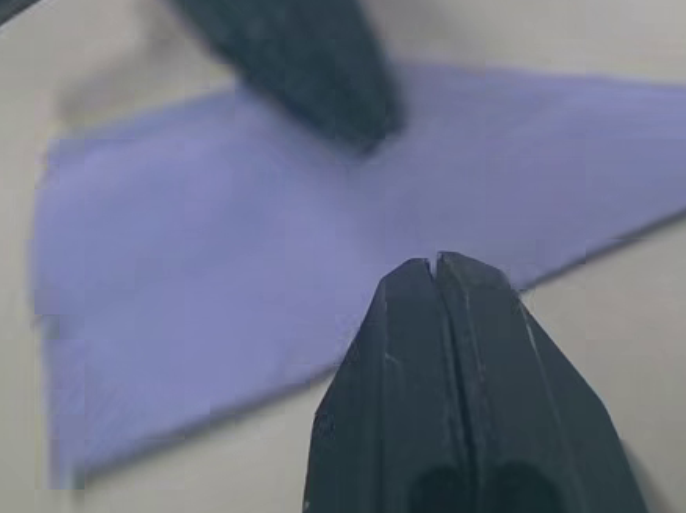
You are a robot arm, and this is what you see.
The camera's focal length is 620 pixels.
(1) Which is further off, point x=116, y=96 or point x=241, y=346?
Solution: Point x=116, y=96
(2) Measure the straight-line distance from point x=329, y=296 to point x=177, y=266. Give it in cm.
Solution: Approximately 3.1 centimetres
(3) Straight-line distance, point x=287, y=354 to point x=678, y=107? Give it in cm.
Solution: Approximately 8.7 centimetres
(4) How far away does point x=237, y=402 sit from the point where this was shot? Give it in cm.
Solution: Approximately 10.0 centimetres
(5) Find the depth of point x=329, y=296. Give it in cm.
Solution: Approximately 10.7 centimetres
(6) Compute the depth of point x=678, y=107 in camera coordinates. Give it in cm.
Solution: Approximately 11.2 centimetres
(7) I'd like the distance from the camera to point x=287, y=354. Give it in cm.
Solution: Approximately 10.2 centimetres
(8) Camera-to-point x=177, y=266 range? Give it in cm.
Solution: Approximately 11.8 centimetres
